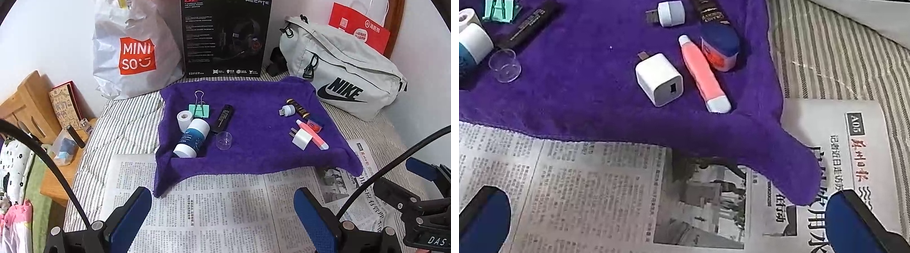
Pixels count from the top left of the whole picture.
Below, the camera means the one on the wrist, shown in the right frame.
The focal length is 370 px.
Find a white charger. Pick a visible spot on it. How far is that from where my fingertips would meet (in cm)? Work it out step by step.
Where the fingertips would meet: at (672, 185), depth ≈ 12.9 cm
White charger: at (658, 85), depth ≈ 27.3 cm
Forward = object depth - fingertip depth = 27.3 - 12.9 = 14.4 cm
Right of the fingertips ≈ -0.9 cm
Down from the fingertips ≈ -3.6 cm
Total distance = √(forward² + right² + down²) = √(14.4² + (-0.9)² + (-3.6)²) = 14.9 cm
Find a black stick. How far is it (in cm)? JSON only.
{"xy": [533, 24], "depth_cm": 34.7}
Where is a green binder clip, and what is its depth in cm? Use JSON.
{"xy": [500, 5], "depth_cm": 36.4}
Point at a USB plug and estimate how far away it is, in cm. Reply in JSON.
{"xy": [670, 13], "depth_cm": 33.2}
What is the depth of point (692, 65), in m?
0.300
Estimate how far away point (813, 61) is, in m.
0.319
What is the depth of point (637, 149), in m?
0.273
